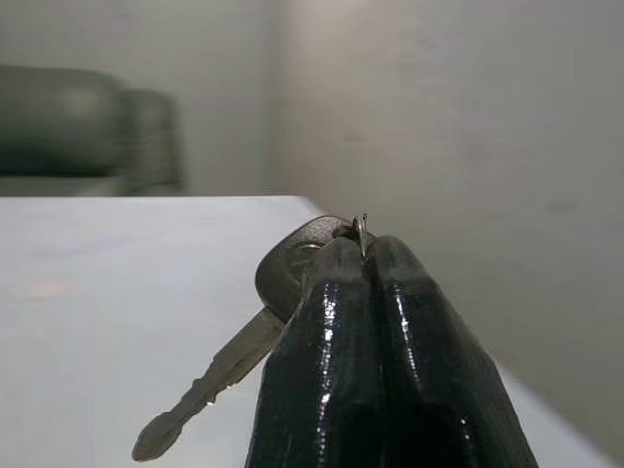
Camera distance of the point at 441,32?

76.7 centimetres, roughly.

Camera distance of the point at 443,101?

76.6 centimetres, roughly.

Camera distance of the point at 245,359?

11.3 centimetres, roughly.

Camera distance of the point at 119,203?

88.2 centimetres, roughly.

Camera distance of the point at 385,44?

88.1 centimetres, roughly.

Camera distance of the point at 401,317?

6.7 centimetres, roughly.

